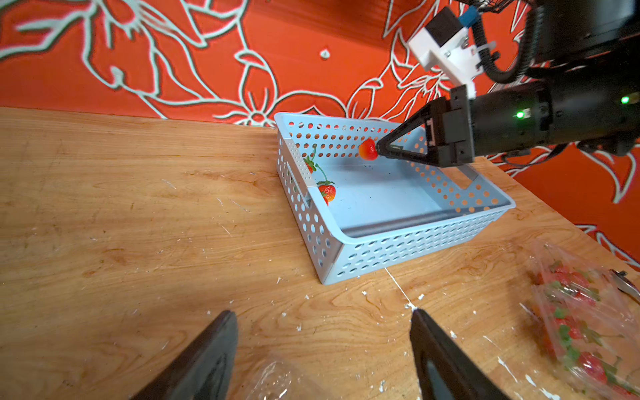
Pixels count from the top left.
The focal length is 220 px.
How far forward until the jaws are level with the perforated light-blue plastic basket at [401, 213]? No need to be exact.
24cm

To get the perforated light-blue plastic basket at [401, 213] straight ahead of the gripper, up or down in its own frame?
Down

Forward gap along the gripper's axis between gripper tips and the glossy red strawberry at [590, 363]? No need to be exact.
6cm

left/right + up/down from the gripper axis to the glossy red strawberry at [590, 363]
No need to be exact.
25cm right / 14cm down

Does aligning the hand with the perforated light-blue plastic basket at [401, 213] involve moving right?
Yes

